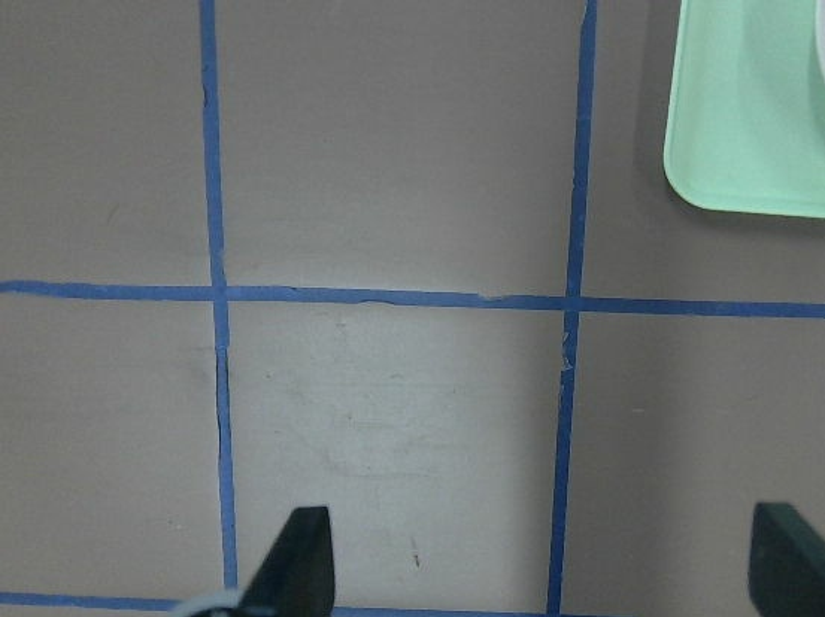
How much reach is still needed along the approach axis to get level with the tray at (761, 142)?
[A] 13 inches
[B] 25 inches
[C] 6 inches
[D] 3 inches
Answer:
A
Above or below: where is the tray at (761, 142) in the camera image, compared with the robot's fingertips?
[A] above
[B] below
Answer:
A
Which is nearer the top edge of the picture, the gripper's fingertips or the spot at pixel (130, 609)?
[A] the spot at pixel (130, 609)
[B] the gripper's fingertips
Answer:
B
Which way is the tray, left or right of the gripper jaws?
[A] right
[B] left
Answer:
A
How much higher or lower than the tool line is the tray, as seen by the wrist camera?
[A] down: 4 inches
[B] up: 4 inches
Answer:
B
